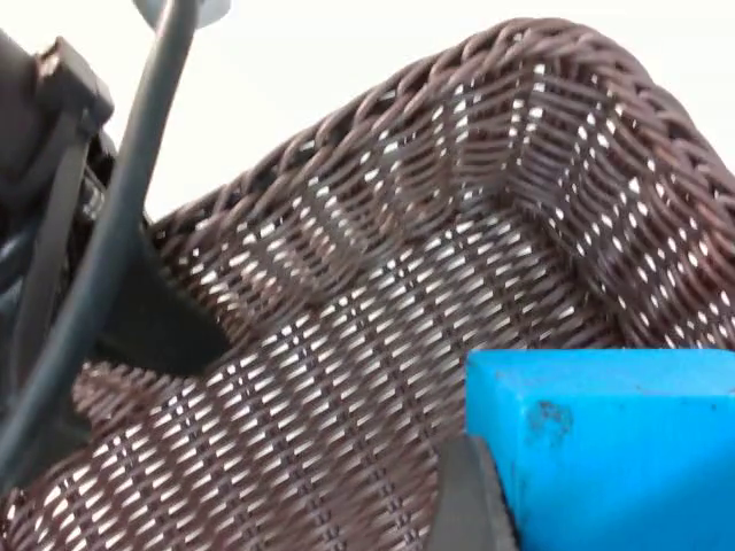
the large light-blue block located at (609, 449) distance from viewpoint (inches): 3.6
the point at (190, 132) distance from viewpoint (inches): 16.3
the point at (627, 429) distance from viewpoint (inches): 3.6
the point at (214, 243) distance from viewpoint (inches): 9.0
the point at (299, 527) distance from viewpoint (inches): 10.6
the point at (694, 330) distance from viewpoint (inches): 9.3
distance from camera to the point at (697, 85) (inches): 15.5
